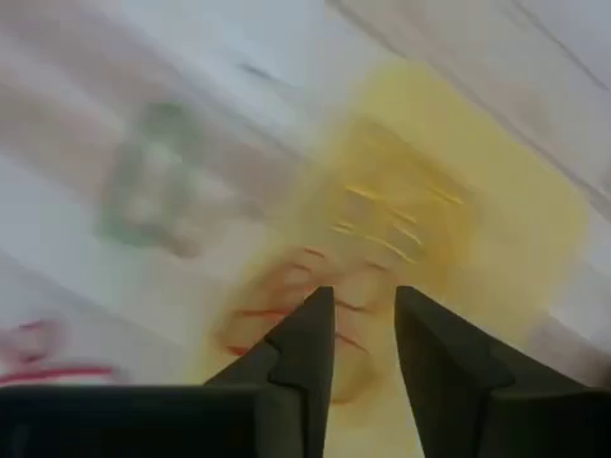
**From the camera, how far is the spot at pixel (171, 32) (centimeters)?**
20.9

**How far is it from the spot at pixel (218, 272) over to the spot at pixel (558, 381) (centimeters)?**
18.6

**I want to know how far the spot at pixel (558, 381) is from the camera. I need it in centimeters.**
6.0

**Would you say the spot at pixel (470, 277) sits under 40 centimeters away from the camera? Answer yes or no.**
yes

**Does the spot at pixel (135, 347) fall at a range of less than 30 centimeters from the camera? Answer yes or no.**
yes

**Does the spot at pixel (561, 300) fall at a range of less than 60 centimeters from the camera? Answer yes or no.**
yes

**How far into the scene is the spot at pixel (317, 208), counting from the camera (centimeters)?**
23.0

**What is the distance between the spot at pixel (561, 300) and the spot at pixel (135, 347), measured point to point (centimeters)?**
26.4

